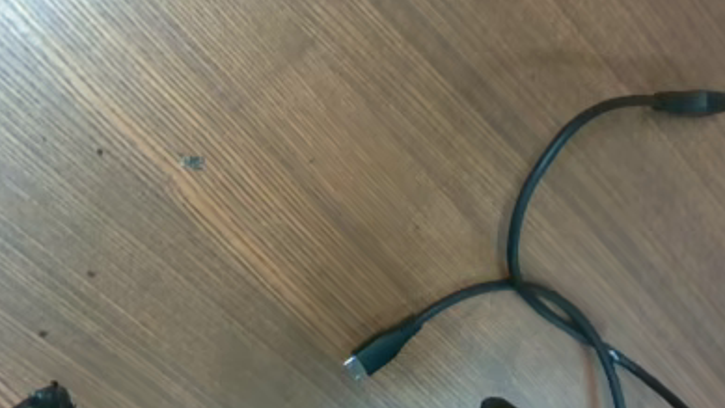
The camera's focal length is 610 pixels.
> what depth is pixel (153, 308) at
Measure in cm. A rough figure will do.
29cm
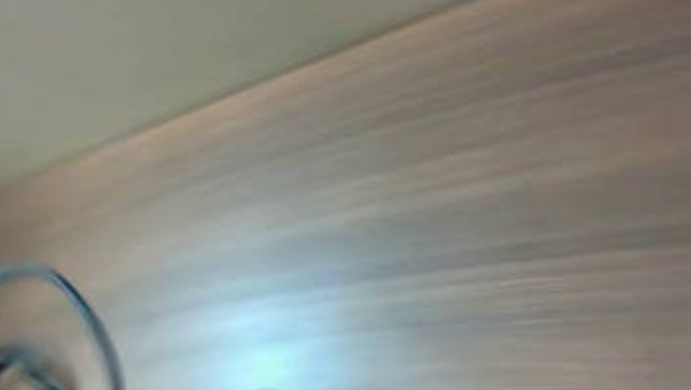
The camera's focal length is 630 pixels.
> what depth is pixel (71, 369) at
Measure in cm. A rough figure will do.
64cm
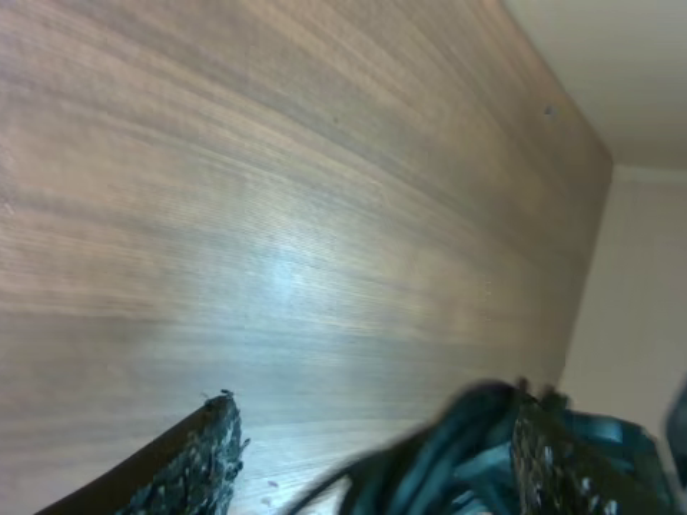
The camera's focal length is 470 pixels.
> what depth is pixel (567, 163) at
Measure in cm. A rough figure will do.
70cm
